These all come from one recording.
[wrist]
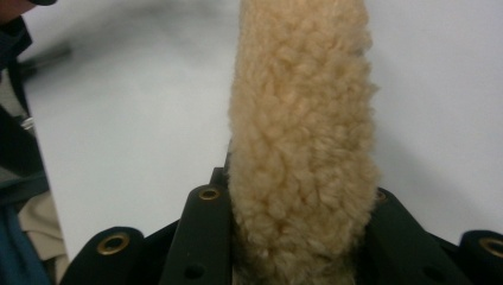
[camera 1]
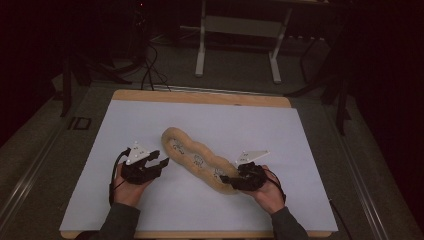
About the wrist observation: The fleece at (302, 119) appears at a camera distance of 7.2 cm.
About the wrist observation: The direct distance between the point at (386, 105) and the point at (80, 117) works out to 25.7 cm.
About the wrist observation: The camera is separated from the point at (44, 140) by 22.5 cm.
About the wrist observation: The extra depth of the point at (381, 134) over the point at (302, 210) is 10.7 cm.
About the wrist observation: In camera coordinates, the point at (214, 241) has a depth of 6.0 cm.
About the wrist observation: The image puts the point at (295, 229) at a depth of 7.0 cm.
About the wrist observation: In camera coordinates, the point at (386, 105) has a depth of 18.7 cm.
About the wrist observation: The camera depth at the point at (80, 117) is 23.2 cm.
